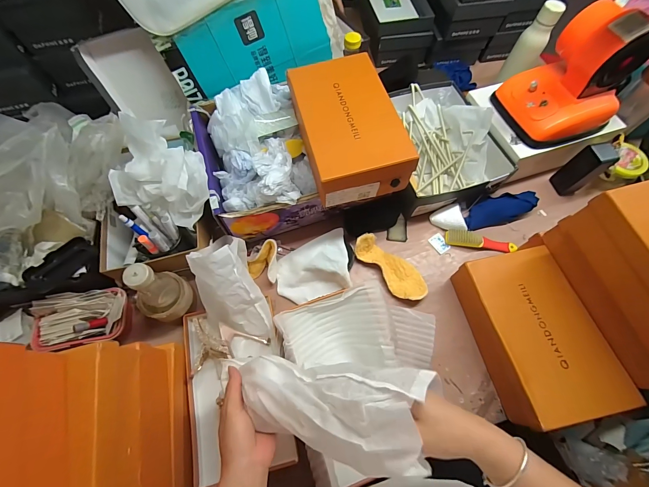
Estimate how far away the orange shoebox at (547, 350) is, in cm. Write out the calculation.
Edge pixels: (511, 253), (580, 423)
Actual span parallel to the image plane ≈ 34.1 cm
Span in the image = √((580 - 511)² + (423 - 253)²) = 183 px
Focal length ≈ 300 px
Distance from the camera = focal length × actual span / span in the image = 300 × 34.1 / 183 = 55.9 cm
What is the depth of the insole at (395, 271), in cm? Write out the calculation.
Edge pixels: (360, 235), (422, 299)
Actual span parallel to the image plane ≈ 19.0 cm
Span in the image = √((422 - 360)² + (299 - 235)²) = 89 px
Distance from the camera = focal length × actual span / span in the image = 300 × 19.0 / 89 = 64.0 cm
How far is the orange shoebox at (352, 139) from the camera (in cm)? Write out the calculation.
Edge pixels: (334, 59), (373, 198)
Actual span parallel to the image plane ≈ 28.1 cm
Span in the image = √((373 - 334)² + (198 - 59)²) = 144 px
Distance from the camera = focal length × actual span / span in the image = 300 × 28.1 / 144 = 58.5 cm
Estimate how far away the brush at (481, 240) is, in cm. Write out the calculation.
Edge pixels: (444, 236), (517, 246)
Actual span parallel to the image plane ≈ 16.8 cm
Span in the image = √((517 - 444)² + (246 - 236)²) = 74 px
Distance from the camera = focal length × actual span / span in the image = 300 × 16.8 / 74 = 68.1 cm
